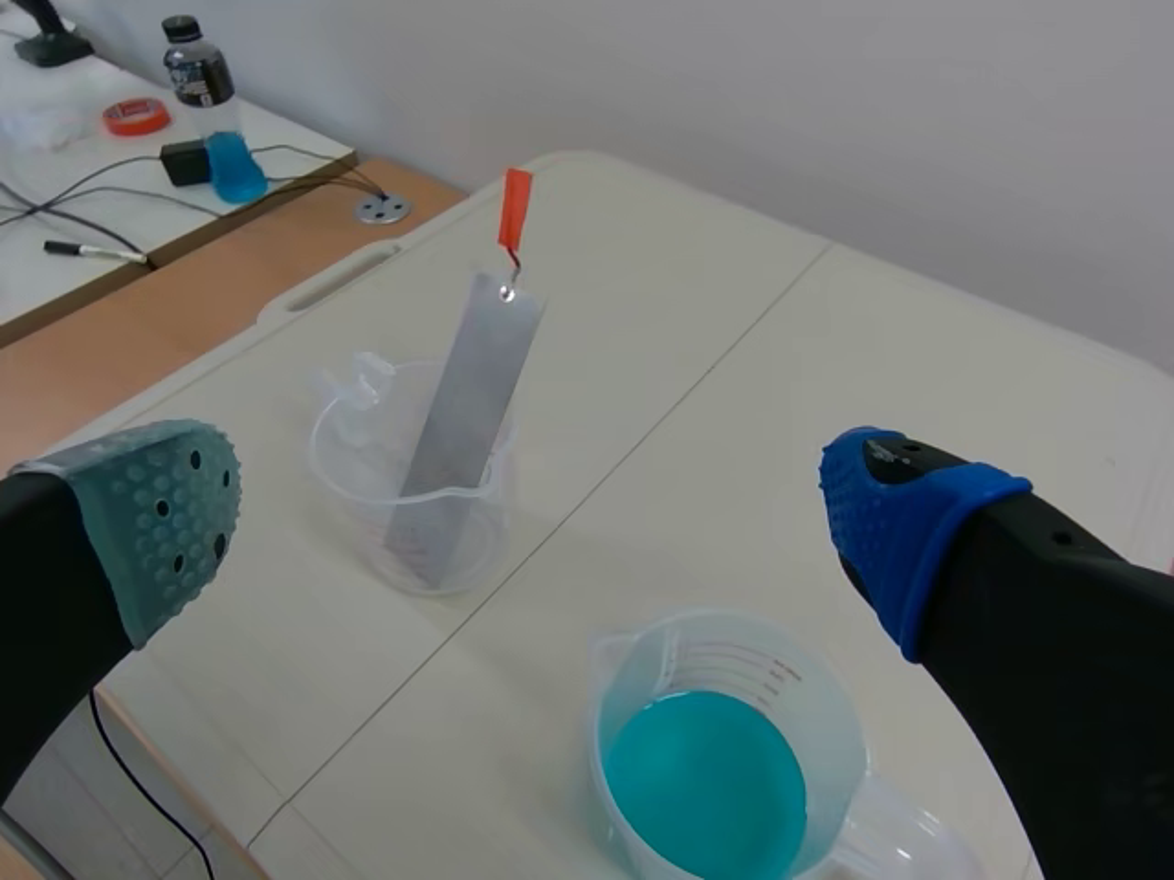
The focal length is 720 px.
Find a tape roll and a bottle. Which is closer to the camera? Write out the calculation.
Tape roll: at (131, 116), depth ~ 111.0 cm
Bottle: at (204, 120), depth ~ 90.7 cm
Depths: 90.7 < 111.0
Answer: bottle
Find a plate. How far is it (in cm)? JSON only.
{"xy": [461, 415], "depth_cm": 34.1}
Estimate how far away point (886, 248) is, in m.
0.689
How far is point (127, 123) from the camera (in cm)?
109.3
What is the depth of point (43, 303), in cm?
82.5
